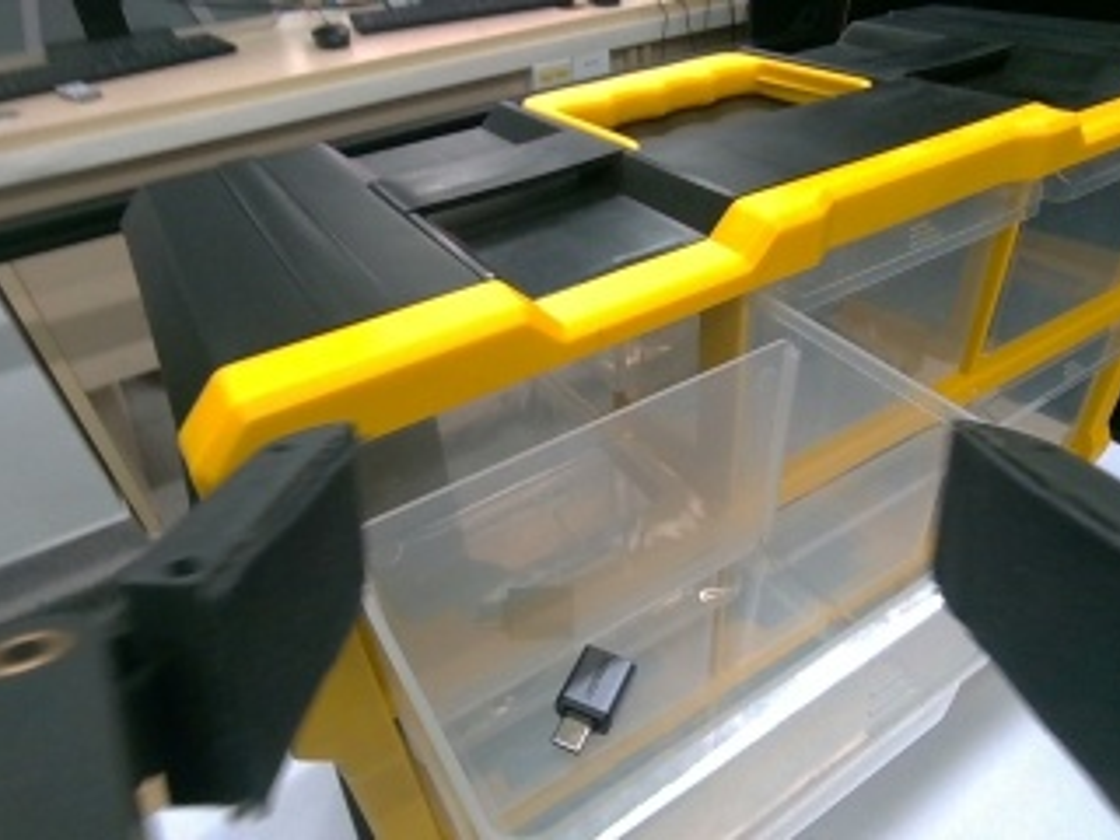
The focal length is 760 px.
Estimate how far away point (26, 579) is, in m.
1.324
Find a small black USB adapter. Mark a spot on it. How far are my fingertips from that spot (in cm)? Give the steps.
Where the fingertips would meet: pixel (633, 470), depth ≈ 11.4 cm
Small black USB adapter: pixel (600, 677), depth ≈ 19.0 cm
Ahead = object depth - fingertip depth = 19.0 - 11.4 = 7.6 cm
Right of the fingertips ≈ -0.2 cm
Down from the fingertips ≈ 5.7 cm
Straight-line distance = √(ahead² + right² + down²) = √(7.6² + (-0.2)² + 5.7²) = 9.5 cm
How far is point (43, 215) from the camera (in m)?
0.845
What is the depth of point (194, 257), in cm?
18.5
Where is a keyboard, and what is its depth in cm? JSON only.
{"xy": [120, 57], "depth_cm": 130.2}
